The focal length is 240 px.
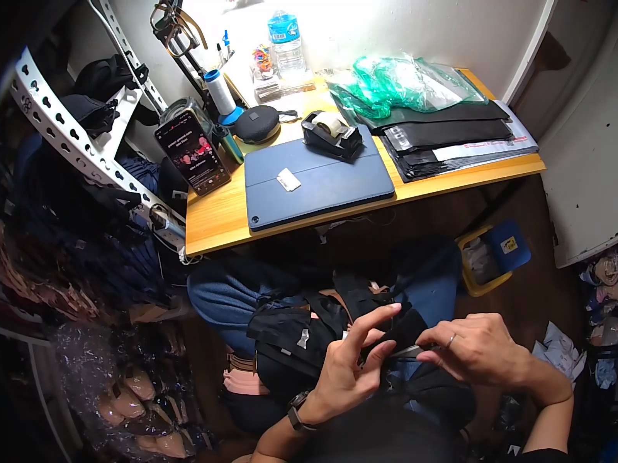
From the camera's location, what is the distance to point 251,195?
39.2 cm

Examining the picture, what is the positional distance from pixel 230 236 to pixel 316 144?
213 mm

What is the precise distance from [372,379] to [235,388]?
274mm

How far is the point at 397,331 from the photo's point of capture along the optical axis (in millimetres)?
226

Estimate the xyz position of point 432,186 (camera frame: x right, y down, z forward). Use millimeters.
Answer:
(209, -78, 359)

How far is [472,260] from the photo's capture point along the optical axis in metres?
0.65

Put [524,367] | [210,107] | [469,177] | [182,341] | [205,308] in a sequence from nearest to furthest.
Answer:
[524,367] → [469,177] → [205,308] → [210,107] → [182,341]

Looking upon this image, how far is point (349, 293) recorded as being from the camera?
379 millimetres

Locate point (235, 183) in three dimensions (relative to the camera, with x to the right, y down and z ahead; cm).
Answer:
(-13.8, -8.9, 42.4)

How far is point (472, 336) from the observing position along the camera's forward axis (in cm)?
17.0

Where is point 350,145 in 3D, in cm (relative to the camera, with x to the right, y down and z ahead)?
(6.6, -14.2, 36.8)

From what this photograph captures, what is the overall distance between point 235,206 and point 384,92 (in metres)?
0.36

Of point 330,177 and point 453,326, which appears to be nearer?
point 453,326

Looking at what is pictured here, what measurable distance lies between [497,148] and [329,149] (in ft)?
1.17

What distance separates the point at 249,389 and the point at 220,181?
0.38 m

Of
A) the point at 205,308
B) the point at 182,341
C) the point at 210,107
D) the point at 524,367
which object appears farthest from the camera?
the point at 182,341

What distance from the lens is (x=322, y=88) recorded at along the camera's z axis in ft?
1.63

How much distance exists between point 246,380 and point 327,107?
56.2 centimetres

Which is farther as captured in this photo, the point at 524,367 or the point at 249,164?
the point at 249,164

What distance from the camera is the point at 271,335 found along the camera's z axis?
0.30m

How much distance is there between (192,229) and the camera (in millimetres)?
401

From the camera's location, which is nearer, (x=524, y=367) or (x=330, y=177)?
(x=524, y=367)

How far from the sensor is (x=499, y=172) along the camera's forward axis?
1.160 feet
